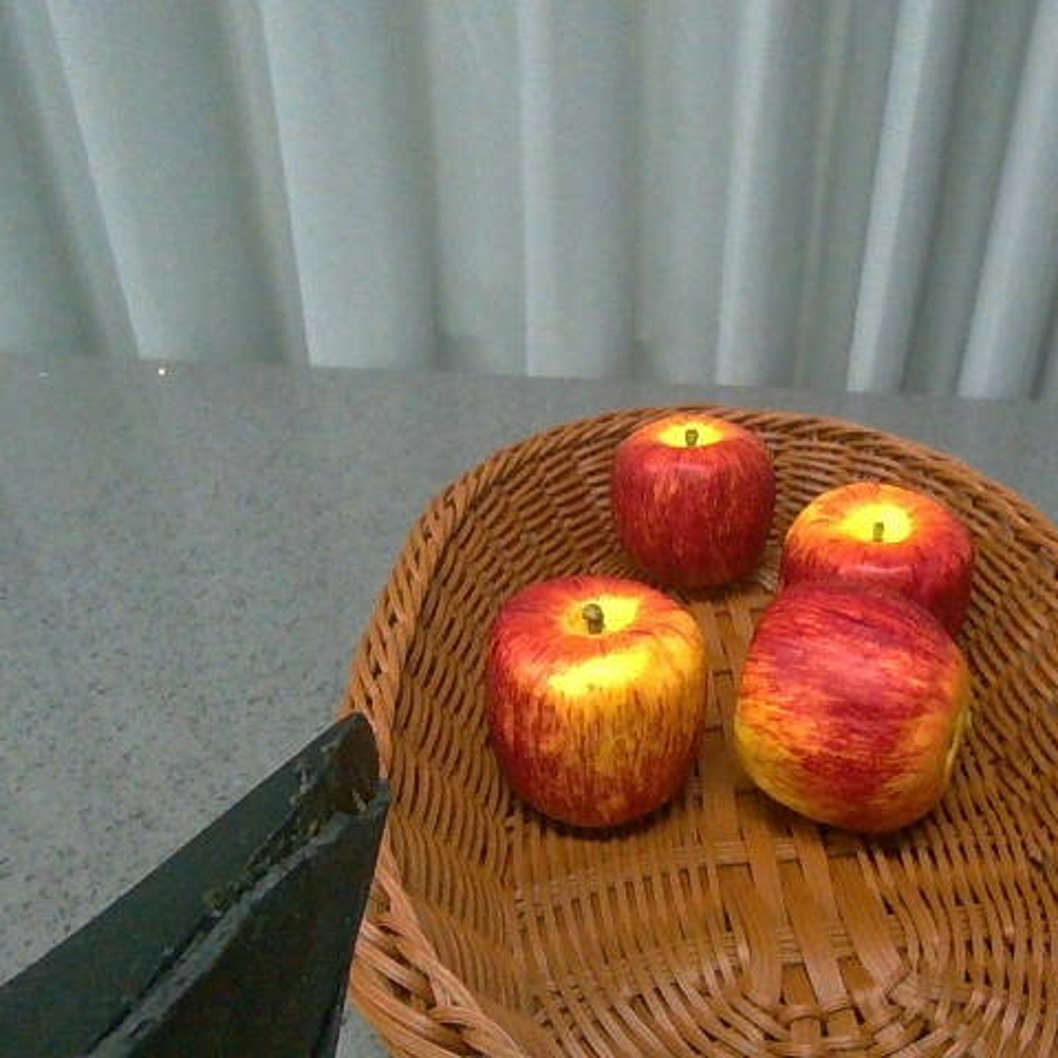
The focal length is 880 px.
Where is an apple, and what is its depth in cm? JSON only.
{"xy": [856, 682], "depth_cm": 23.7}
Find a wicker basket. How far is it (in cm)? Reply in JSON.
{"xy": [724, 926], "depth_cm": 23.9}
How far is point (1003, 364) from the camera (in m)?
0.64
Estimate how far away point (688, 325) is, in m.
0.67
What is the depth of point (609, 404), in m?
0.61
